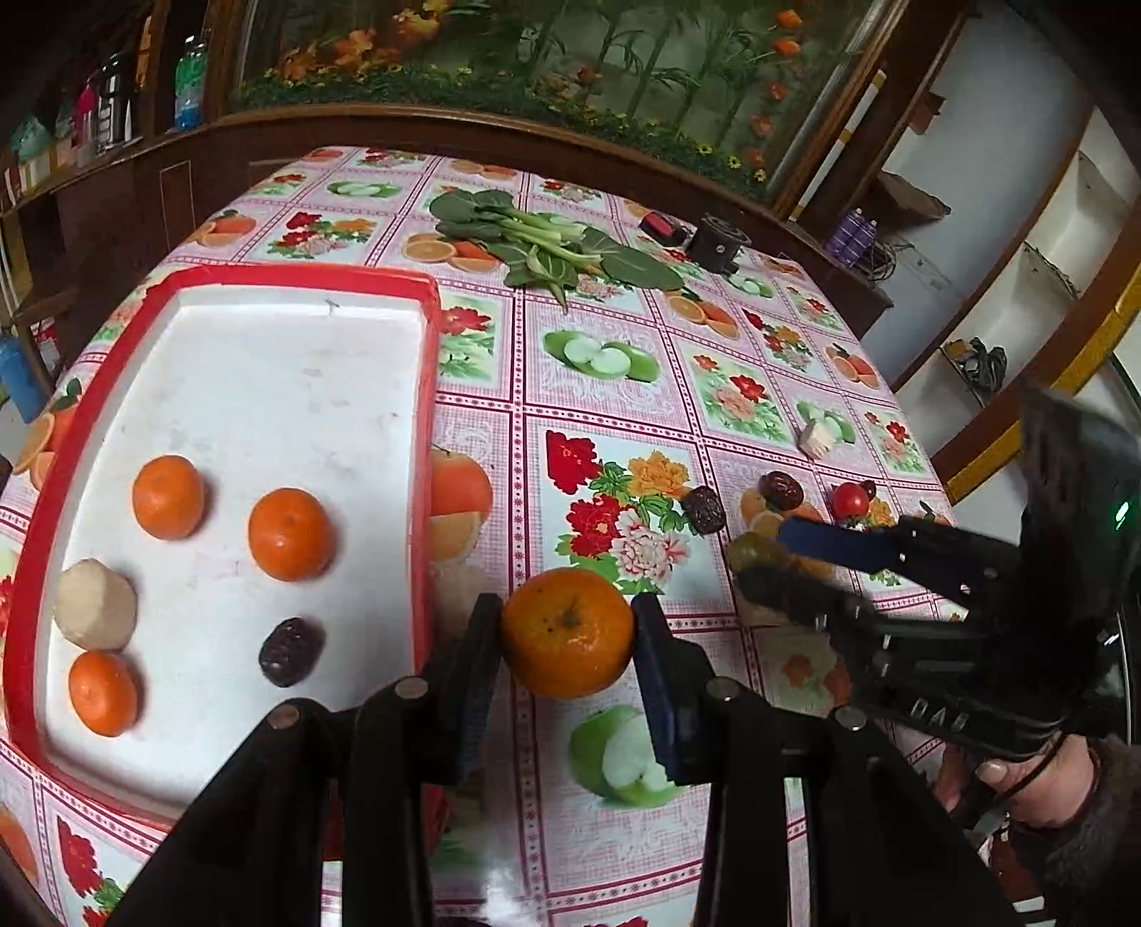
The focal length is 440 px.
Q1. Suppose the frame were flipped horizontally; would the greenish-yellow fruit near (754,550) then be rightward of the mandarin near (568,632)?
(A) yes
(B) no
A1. (B) no

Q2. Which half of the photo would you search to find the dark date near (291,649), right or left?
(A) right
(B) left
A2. (B) left

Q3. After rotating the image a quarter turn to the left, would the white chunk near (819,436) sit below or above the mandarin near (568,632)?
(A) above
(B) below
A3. (A) above

